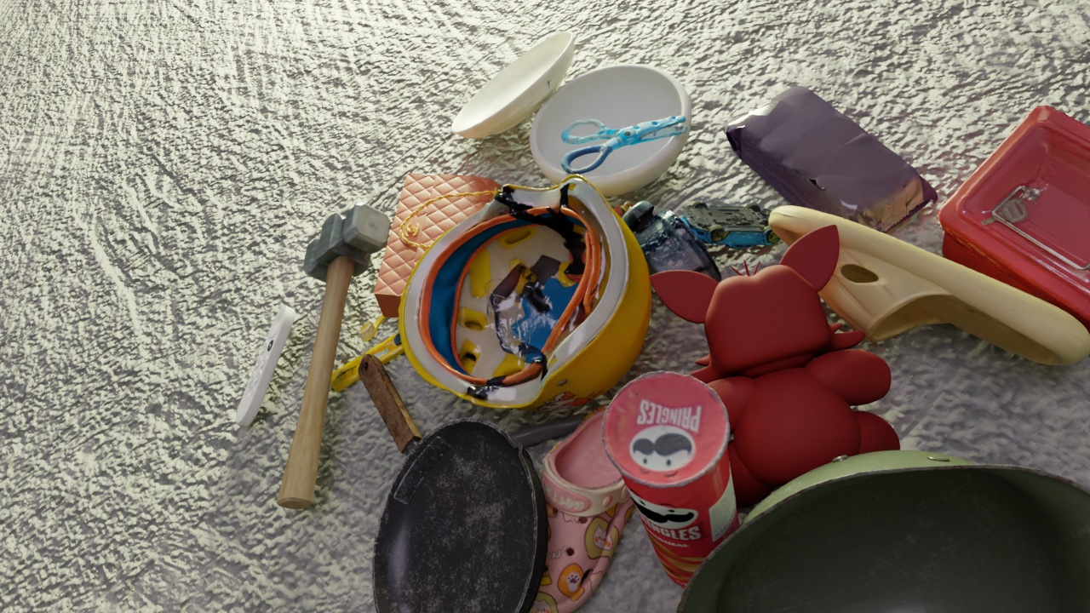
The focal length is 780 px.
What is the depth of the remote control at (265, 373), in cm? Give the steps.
Edge pixels: (289, 307), (241, 426)
True span across the line of sight ≈ 13.9 cm
Span in pixels = √((289 - 241)² + (426 - 307)²) = 128 px
Depth = focal length · true span / span in pixels = 780 · 13.9 / 128 = 84.7 cm
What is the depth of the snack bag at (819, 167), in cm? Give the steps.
Edge pixels: (752, 110), (902, 223)
True span across the line of sight ≈ 18.4 cm
Span in pixels = √((902 - 752)² + (223 - 110)²) = 188 px
Depth = focal length · true span / span in pixels = 780 · 18.4 / 188 = 76.3 cm
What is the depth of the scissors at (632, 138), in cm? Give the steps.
Edge pixels: (560, 137), (687, 131)
True span across the line of sight ≈ 13.0 cm
Span in pixels = √((687 - 560)² + (137 - 131)²) = 127 px
Depth = focal length · true span / span in pixels = 780 · 13.0 / 127 = 79.8 cm
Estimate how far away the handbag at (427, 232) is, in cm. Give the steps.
Edge pixels: (492, 179), (382, 315)
True span across the line of sight ≈ 19.0 cm
Span in pixels = √((492 - 382)² + (315 - 179)²) = 175 px
Depth = focal length · true span / span in pixels = 780 · 19.0 / 175 = 84.7 cm
